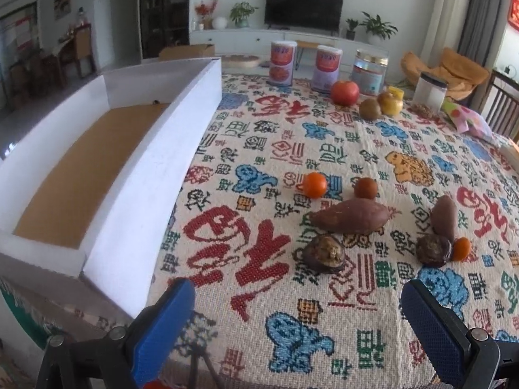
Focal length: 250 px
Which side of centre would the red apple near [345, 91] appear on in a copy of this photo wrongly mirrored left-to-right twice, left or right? right
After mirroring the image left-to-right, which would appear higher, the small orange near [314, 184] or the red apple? the red apple
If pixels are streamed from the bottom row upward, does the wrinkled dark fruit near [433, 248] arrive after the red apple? no
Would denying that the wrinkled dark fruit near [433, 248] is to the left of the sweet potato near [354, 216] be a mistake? no
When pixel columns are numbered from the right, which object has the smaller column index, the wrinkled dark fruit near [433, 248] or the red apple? the wrinkled dark fruit
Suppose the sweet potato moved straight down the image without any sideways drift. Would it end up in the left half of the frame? no
